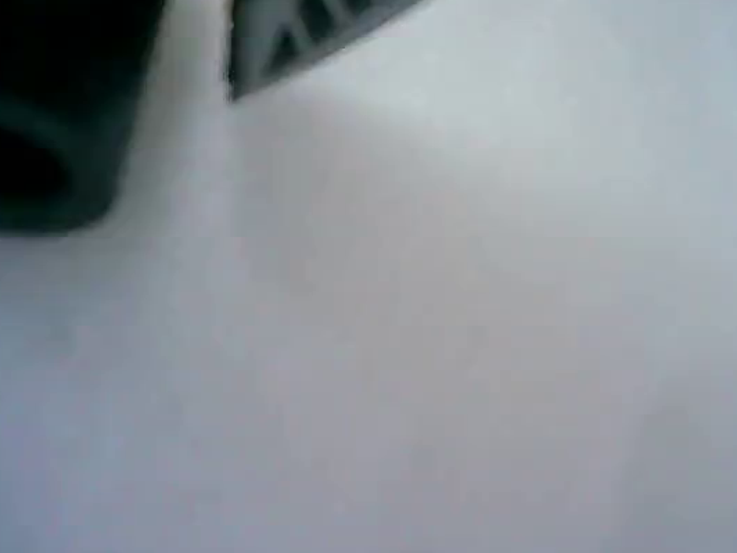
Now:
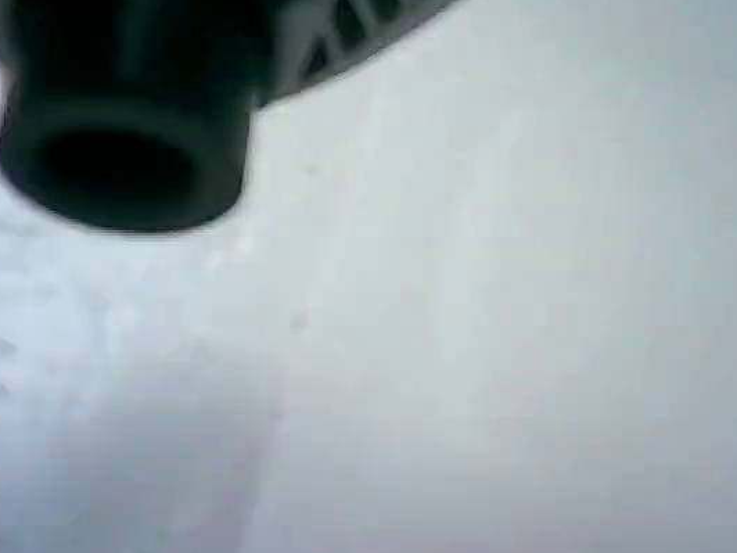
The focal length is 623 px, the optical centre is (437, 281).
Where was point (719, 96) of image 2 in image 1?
out of view
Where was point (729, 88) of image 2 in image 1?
out of view
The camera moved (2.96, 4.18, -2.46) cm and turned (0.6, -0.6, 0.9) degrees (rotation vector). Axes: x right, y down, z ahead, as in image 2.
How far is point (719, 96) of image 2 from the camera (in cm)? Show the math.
In image 1: out of view, so can't triangulate
Depth ≈ 15.8 cm
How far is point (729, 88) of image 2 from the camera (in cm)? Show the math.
In image 1: out of view, so can't triangulate
Depth ≈ 15.7 cm
